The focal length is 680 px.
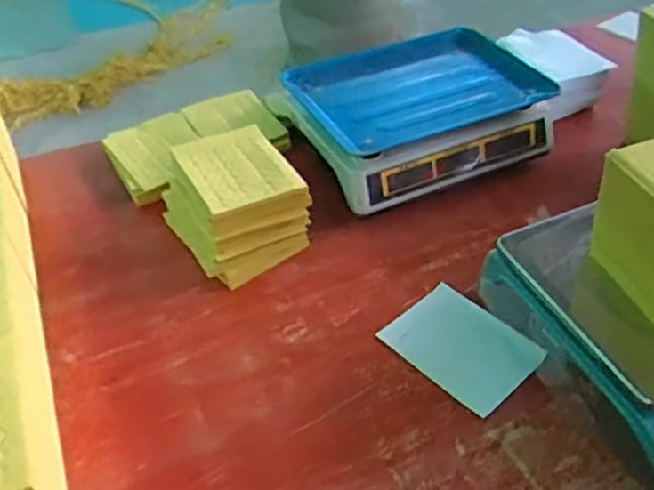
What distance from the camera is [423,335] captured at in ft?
2.37

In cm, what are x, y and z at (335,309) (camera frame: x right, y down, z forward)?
(1.0, 7.2, 76.7)

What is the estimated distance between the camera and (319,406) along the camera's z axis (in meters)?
0.68

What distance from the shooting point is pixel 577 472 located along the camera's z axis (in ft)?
1.98

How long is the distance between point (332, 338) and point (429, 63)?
0.48m

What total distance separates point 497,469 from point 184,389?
319mm

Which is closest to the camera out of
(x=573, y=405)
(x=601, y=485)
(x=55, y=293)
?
(x=601, y=485)

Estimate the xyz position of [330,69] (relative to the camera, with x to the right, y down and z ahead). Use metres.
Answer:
(0.005, -0.255, 0.980)

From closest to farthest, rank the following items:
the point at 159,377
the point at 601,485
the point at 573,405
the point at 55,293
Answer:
the point at 601,485 → the point at 573,405 → the point at 159,377 → the point at 55,293

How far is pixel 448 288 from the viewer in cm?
76.8

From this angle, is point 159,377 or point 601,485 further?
point 159,377

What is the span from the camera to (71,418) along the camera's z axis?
0.69 m

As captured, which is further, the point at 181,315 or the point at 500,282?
the point at 181,315

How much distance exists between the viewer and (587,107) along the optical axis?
1.12 meters

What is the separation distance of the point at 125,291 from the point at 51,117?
83.61 inches

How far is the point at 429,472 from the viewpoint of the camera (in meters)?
0.61

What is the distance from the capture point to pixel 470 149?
0.90 m

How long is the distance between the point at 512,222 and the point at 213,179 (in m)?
0.39

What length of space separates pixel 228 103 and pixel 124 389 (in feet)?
1.64

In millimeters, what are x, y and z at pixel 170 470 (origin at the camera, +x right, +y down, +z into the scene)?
(-143, 207, 642)

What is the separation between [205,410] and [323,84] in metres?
0.48

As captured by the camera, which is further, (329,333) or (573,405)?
(329,333)

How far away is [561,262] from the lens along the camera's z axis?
66.9 cm
